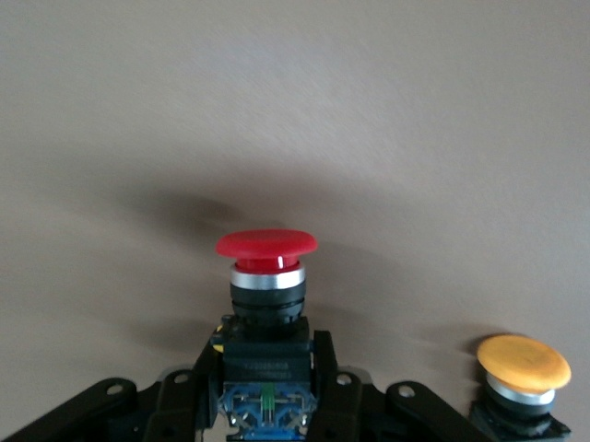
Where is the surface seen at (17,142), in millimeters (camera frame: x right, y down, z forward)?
(-127, -36, 160)

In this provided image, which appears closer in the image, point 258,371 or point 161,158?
point 258,371

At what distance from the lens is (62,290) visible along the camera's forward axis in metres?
0.17

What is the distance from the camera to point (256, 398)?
131mm

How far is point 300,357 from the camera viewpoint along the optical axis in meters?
0.13

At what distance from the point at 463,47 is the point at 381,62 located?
38mm

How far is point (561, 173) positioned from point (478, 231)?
0.161ft

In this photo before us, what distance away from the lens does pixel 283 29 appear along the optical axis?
156mm

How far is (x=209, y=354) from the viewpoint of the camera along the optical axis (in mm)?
136

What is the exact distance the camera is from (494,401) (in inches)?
7.06

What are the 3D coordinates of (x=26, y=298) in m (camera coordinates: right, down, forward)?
(-0.133, 0.037, 0.173)

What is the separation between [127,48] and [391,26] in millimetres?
117

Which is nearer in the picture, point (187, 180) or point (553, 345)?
point (187, 180)

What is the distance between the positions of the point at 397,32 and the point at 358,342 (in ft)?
0.49

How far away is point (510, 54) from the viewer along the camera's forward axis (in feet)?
0.54

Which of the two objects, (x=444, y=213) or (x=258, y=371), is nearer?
(x=258, y=371)

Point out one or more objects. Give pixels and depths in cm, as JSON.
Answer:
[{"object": "yellow-capped button", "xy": [522, 365], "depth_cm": 17.5}]

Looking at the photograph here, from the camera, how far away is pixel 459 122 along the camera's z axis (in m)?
0.17
